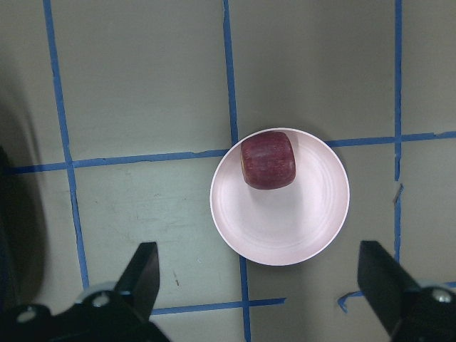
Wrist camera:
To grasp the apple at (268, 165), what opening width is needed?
Approx. 6.4 centimetres

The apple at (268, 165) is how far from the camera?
Approx. 40.3 centimetres

